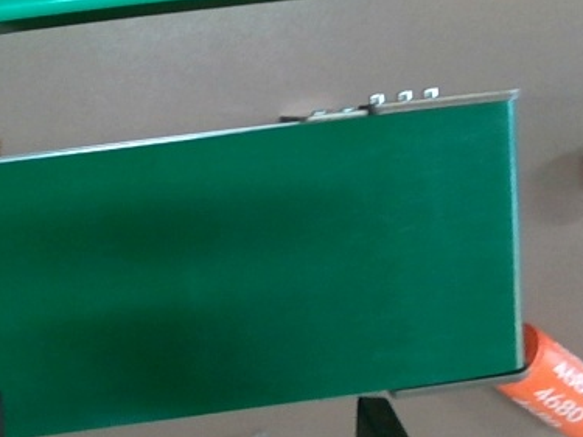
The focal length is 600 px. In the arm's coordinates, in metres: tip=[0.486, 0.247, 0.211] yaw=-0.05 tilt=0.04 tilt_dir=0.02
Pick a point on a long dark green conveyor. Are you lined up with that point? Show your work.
Long dark green conveyor: pixel (181, 276)
Spot straight below the gripper: (189, 276)
Error right in the image ≈ -0.005 m
Error up in the image ≈ 0.000 m
Image right, in the arm's axes = (cos(yaw), sin(yaw)) = (cos(-0.05), sin(-0.05)) = (0.999, -0.050)
Image up, in the arm's axes = (-sin(yaw), cos(yaw)) = (0.050, 0.999)
Move = error right * image right + error up * image up = -0.005 * (0.999, -0.050) + 0.000 * (0.050, 0.999) = (-0.005, 0.000) m
Goal = tip + move = (0.486, 0.247) + (-0.005, 0.000) = (0.481, 0.247) m
Distance to move = sqrt((-0.005)^2 + 0.000^2) = 0.005 m
Lined up (within 0.02 m)? 0.005 < 0.02, so yes
